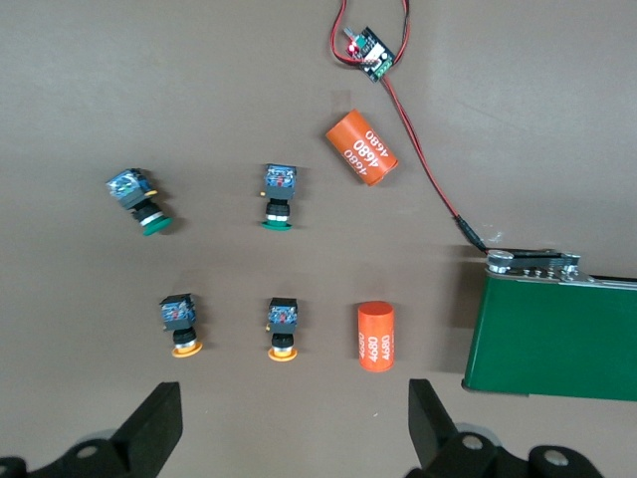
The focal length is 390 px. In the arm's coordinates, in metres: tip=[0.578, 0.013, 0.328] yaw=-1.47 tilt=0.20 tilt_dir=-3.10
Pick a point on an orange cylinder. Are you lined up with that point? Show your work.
Orange cylinder: at (352, 136)
Where the gripper would land: (316, 216)
Offset right in the image: about 0.043 m
Offset up in the image: about 0.098 m
Image right, in the arm's axes = (cos(yaw), sin(yaw)) = (cos(-1.47), sin(-1.47)) = (0.101, -0.995)
Image up, in the arm's axes = (-sin(yaw), cos(yaw)) = (0.995, 0.101)
Move = offset right * image right + offset up * image up = 0.043 * (0.101, -0.995) + 0.098 * (0.995, 0.101) = (0.102, -0.033) m
Target = tip + move = (0.578, 0.013) + (0.102, -0.033) = (0.680, -0.020) m
Length of the move = sqrt(0.102^2 + (-0.033)^2) = 0.107 m
Lined up (within 0.02 m)? 0.107 >= 0.02, so no
